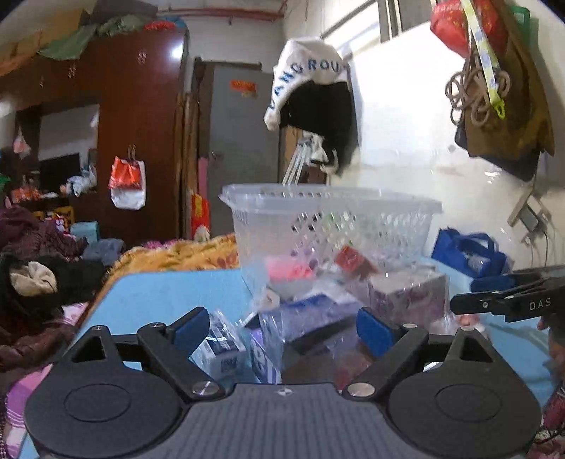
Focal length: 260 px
How far does the orange blanket at (177, 254) lie from the point of view of this shot? Give it in inches.
=> Around 45.7 in.
Say the depth of the dark wardrobe at (117, 141). Give it in inches.
=> Around 73.8 in.
What is the distance between the camera and the blue table at (170, 293)? Give it in inches.
=> Around 12.5 in.
Find the depth of the white slotted plastic basket at (328, 226). Give it in inches.
=> Around 10.4 in.
camera-to-point at (242, 103) minus camera-to-point at (316, 62)? Give it in inches.
=> Around 46.9 in.
